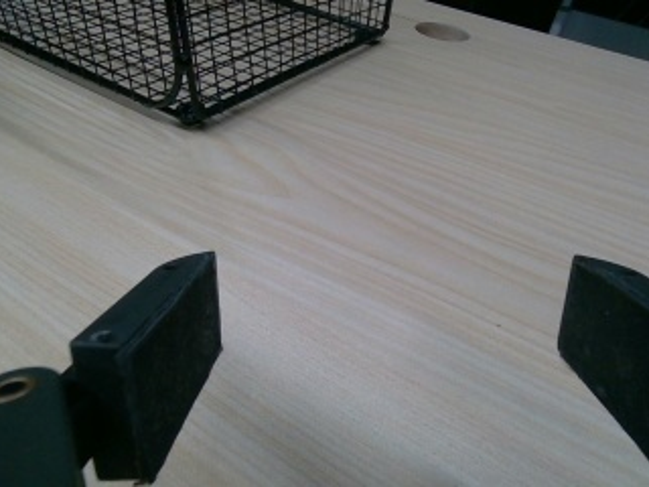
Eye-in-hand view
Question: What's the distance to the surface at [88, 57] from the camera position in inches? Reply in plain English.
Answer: About 11.0 inches from the camera.

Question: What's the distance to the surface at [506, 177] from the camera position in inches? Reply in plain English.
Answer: About 8.8 inches from the camera.

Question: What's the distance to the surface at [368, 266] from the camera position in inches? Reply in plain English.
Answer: About 6.7 inches from the camera.

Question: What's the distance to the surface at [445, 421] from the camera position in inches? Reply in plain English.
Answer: About 5.0 inches from the camera.

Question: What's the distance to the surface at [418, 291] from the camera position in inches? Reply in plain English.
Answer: About 6.4 inches from the camera.

